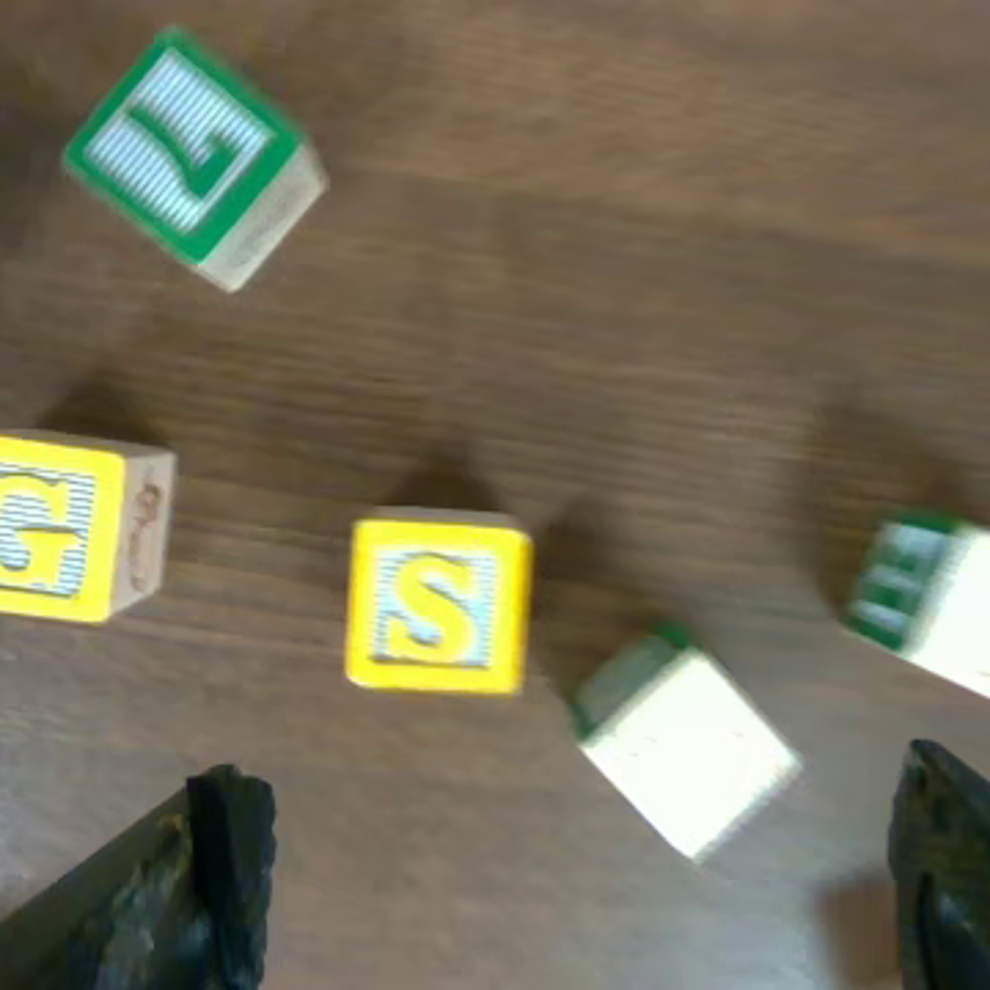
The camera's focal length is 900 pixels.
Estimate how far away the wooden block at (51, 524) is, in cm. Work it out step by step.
True size ≈ 3.3 cm
Edges: (40, 614), (63, 436)
Size in the image = sqrt((63 - 40)^2 + (614 - 436)^2) = 179 px
Distance = focal length * true size / size in the image = 900 * 3.3 / 179 = 16.6 cm
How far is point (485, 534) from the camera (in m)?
0.176
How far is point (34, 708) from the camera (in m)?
0.195
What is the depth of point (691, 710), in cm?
18.2
